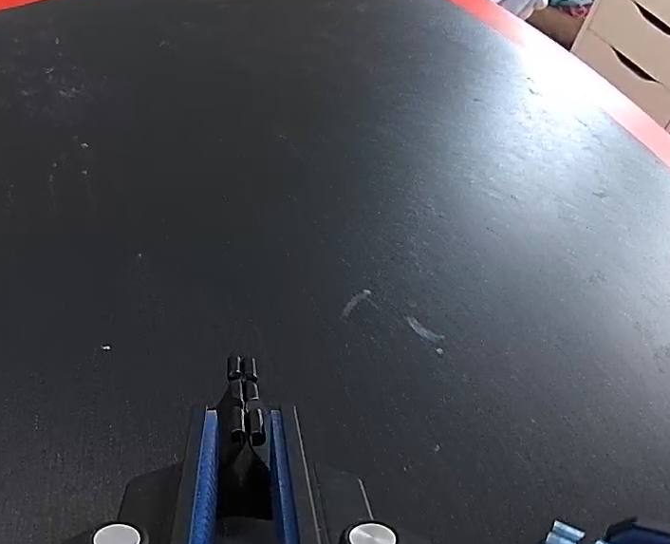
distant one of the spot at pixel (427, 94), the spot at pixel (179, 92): the spot at pixel (427, 94)
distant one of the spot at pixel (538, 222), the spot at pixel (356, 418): the spot at pixel (538, 222)
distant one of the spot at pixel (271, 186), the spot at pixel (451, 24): the spot at pixel (451, 24)
